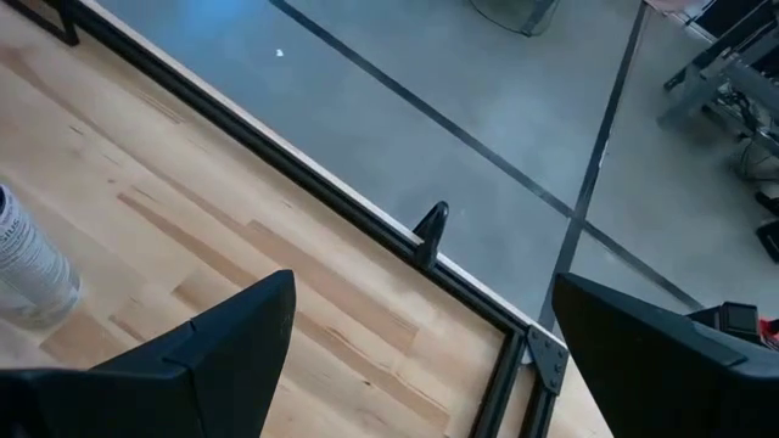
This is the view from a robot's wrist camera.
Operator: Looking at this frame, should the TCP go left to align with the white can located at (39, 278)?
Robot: Yes
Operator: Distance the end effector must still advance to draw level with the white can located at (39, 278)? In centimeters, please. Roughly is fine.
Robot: Approx. 15 centimeters
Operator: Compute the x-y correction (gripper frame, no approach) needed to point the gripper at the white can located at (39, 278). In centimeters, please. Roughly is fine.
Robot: 26 centimeters to the left, 8 centimeters down
